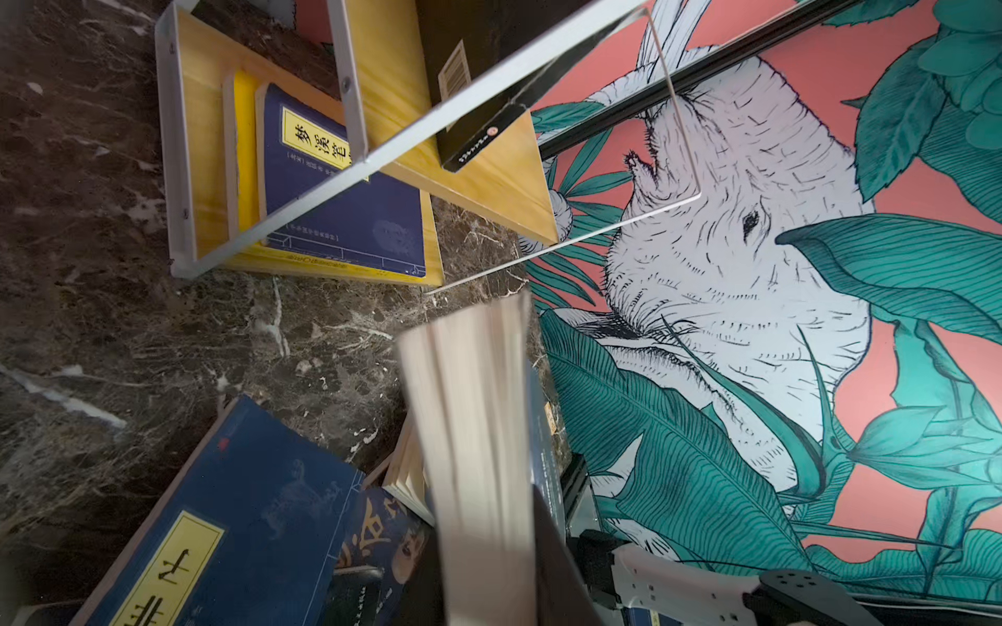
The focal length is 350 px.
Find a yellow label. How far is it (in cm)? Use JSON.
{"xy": [165, 585], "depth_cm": 19.8}
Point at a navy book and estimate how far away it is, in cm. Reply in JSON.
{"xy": [363, 229], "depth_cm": 35.9}
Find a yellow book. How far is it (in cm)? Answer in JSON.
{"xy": [259, 259], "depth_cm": 28.0}
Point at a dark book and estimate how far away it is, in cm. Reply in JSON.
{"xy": [471, 33], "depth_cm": 19.9}
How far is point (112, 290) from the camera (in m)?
0.235
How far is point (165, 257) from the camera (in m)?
0.264
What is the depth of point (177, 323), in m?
0.261
